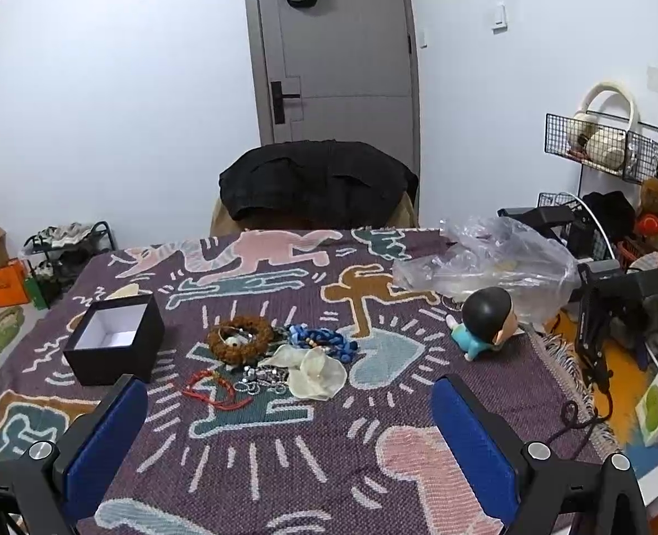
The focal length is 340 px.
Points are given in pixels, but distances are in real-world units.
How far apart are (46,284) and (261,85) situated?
6.230ft

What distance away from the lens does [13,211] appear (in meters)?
1.624

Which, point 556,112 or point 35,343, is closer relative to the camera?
point 35,343

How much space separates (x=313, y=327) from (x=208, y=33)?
174.5 centimetres

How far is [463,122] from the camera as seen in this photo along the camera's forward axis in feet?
4.287

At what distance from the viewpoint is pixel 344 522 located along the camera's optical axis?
0.714ft

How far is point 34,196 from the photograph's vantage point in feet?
5.299

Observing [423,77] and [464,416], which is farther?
[423,77]

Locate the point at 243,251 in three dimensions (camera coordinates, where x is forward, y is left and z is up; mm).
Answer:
(666, 170, 33)

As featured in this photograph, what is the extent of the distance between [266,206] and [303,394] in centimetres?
55.9

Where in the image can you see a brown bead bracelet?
[241,336]

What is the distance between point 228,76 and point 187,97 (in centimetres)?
25.1

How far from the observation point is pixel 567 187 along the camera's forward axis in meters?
0.765

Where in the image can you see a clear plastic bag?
(488,264)

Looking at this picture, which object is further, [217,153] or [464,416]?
[217,153]

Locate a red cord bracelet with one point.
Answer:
(215, 390)

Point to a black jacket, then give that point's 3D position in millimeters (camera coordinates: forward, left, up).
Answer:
(318, 187), at (842, 23, 201)

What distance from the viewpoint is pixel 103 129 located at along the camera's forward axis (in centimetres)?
154.5

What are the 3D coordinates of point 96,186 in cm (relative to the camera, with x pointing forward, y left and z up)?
(168.9, 138.8, 51.2)

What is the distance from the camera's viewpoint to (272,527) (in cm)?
21.1

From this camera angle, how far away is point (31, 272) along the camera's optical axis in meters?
1.639
